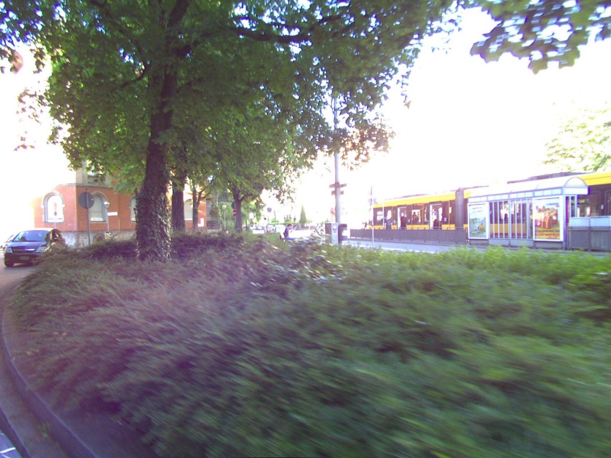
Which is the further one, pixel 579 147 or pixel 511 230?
pixel 579 147

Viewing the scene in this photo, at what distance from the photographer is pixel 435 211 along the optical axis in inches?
1109

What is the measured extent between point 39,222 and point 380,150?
3286 centimetres

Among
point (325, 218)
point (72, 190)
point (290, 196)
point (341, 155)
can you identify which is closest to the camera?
point (341, 155)

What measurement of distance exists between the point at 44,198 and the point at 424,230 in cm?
3148

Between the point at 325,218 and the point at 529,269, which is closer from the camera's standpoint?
the point at 529,269

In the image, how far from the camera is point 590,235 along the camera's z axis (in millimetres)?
15532

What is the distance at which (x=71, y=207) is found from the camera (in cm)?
3142

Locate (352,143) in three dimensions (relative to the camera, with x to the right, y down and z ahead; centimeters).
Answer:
(131, -233, 1084)

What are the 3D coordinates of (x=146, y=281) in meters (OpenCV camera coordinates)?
(-2.60, 0.83, 6.08)

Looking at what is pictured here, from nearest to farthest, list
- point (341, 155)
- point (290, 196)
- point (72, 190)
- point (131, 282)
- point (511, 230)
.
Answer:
point (131, 282), point (341, 155), point (511, 230), point (290, 196), point (72, 190)

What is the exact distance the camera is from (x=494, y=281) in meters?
4.44

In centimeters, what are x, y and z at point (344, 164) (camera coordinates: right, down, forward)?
(109, -181, 1106)

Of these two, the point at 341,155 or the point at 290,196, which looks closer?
the point at 341,155

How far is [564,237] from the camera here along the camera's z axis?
16.4 metres

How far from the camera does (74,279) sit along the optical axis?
5213 mm

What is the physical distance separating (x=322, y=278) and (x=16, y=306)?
4920mm

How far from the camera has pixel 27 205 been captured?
31.8 metres

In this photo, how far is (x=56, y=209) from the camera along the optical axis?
95.1 feet

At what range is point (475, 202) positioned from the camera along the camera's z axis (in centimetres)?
2096

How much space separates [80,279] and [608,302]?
6.15 m

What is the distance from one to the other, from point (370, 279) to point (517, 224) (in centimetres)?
1675

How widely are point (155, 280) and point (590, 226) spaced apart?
54.3 feet
